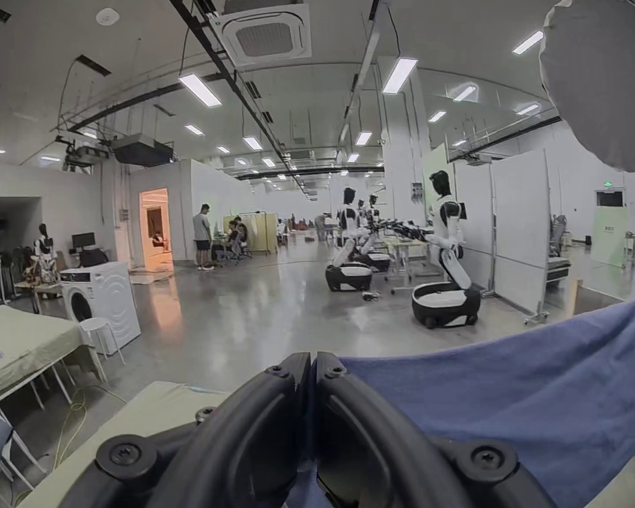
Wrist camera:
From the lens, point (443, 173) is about 224.0 centimeters away.
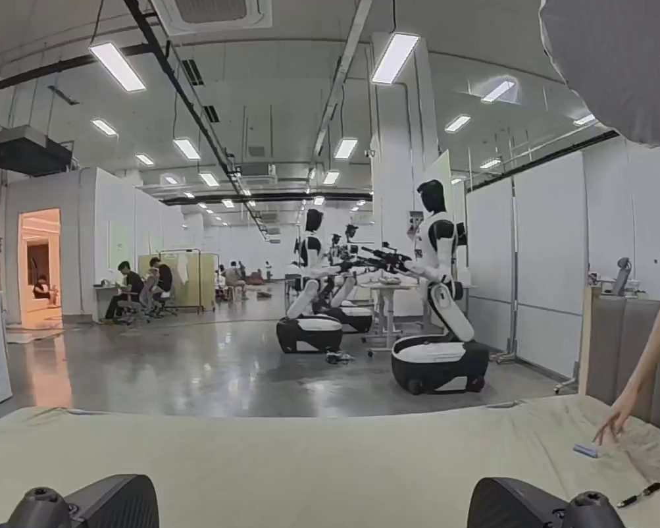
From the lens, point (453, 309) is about 266.1 centimeters away.
